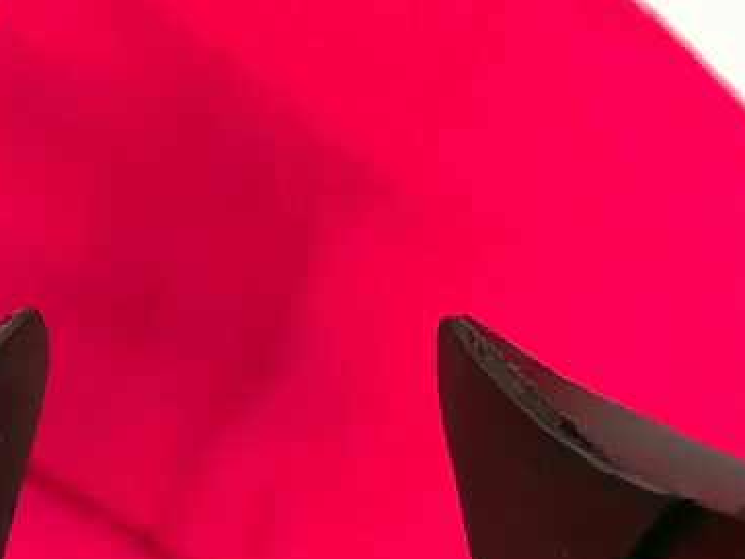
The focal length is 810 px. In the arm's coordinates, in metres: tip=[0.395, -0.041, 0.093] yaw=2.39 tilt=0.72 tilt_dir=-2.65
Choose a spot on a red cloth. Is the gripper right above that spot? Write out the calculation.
Red cloth: pixel (300, 95)
Going straight down, the gripper lands at: (182, 242)
Offset right in the picture ≈ 0.033 m
Offset up in the picture ≈ 0.039 m
Picture right, in the arm's axes = (cos(yaw), sin(yaw)) = (cos(2.39), sin(2.39)) = (-0.731, 0.683)
Picture up, in the arm's axes = (-sin(yaw), cos(yaw)) = (-0.683, -0.731)
Move = offset right * picture right + offset up * picture up = 0.033 * (-0.731, 0.683) + 0.039 * (-0.683, -0.731) = (-0.051, -0.006) m
New position = tip + move = (0.395, -0.041) + (-0.051, -0.006) = (0.344, -0.047) m
Distance to move = sqrt((-0.051)^2 + (-0.006)^2) = 0.051 m
Lined up (within 0.02 m)? 0.051 >= 0.02, so no
